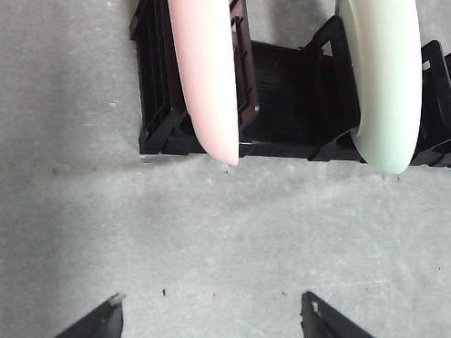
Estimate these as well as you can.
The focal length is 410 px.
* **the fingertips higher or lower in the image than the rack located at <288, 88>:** lower
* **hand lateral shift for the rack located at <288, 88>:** 7.6 cm to the right
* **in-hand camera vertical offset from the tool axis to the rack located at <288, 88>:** 3.6 cm up
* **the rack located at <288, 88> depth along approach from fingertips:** 33.5 cm
